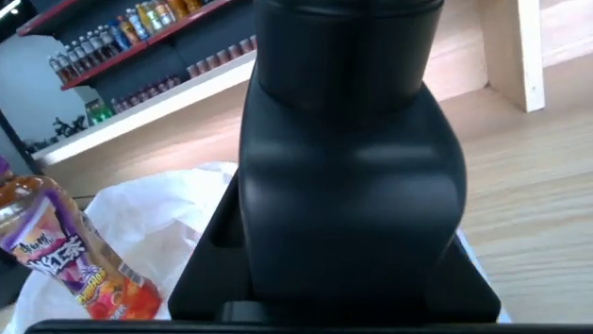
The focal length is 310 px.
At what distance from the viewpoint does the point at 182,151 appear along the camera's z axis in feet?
2.078

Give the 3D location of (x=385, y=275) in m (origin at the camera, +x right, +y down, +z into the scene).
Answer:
(0.017, 0.021, 0.062)

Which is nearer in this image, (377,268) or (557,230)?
(377,268)

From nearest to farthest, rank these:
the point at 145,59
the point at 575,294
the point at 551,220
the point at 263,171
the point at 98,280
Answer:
the point at 263,171
the point at 575,294
the point at 551,220
the point at 98,280
the point at 145,59

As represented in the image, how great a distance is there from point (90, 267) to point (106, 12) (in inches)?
87.49

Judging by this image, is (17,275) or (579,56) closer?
(579,56)

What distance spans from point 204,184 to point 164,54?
1937 mm

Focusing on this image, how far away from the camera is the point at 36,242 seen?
0.284 metres

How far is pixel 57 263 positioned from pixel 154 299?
0.112m

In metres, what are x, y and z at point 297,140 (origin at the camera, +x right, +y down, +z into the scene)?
(0.000, -0.005, 0.054)

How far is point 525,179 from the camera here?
30.4cm

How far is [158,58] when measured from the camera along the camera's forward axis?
208.1cm

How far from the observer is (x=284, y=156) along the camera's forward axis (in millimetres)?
52

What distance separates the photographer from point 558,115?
1.171 ft

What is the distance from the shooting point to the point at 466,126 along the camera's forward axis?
41.8cm

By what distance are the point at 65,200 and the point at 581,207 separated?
464mm

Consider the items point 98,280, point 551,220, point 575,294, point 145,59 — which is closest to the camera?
point 575,294

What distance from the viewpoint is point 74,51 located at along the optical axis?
79.71 inches

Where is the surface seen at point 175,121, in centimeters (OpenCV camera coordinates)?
(-23.0, -8.7, 59.5)

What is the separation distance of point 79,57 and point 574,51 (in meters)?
2.489

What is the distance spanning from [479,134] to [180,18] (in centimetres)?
188.1

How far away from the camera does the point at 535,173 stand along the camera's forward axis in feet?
1.002

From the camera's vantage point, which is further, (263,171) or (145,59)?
(145,59)
